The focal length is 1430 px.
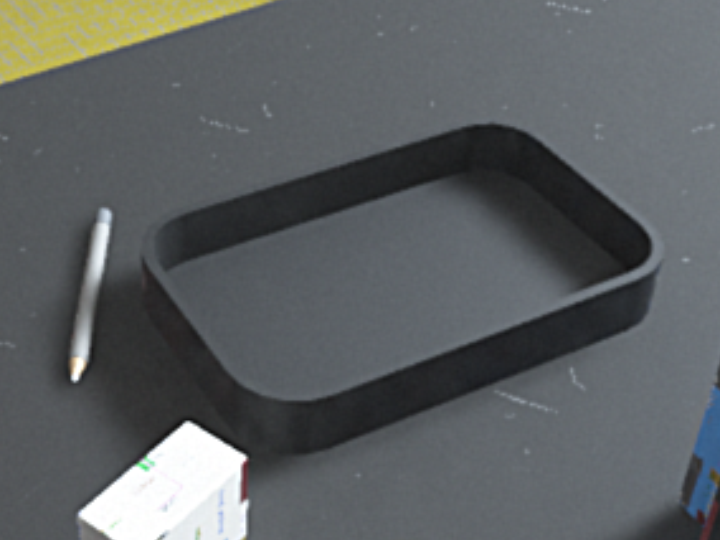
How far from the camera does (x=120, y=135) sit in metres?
0.93

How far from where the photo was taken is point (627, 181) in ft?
3.03

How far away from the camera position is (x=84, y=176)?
2.928 feet

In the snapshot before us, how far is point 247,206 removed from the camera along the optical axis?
2.722ft

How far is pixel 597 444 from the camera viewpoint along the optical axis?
2.433 feet
